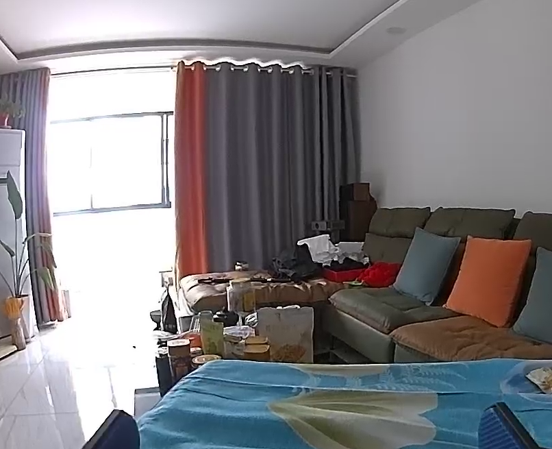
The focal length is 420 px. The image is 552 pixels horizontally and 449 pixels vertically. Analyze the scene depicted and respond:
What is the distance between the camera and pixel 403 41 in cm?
330.7

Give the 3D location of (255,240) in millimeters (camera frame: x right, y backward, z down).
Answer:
(-186, -3904, 143)

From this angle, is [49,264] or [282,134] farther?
[282,134]

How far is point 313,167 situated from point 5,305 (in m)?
2.981

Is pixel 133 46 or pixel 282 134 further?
pixel 282 134

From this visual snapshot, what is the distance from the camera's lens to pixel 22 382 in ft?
6.937

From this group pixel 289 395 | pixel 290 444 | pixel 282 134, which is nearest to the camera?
pixel 290 444

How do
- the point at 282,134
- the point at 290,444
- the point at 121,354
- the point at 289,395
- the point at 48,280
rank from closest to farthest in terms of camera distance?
1. the point at 290,444
2. the point at 289,395
3. the point at 121,354
4. the point at 48,280
5. the point at 282,134

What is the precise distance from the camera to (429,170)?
9.938 feet

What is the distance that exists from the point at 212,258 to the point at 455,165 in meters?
2.226

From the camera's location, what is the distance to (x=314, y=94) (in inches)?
158.99

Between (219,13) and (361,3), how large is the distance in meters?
1.056

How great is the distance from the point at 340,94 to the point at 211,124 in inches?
52.10

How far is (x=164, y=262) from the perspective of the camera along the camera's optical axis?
3953mm

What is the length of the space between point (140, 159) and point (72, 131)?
2.433ft

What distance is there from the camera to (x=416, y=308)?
2.018 metres

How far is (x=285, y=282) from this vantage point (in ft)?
8.906

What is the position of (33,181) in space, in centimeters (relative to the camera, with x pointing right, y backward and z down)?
(-211.9, -326.1, -44.4)

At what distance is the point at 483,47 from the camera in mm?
2386

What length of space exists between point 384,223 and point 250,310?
1615 millimetres

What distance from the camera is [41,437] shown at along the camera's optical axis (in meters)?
1.504

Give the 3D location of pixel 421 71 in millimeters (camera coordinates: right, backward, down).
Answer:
(1125, -3088, -1258)

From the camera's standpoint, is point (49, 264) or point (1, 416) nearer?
point (1, 416)
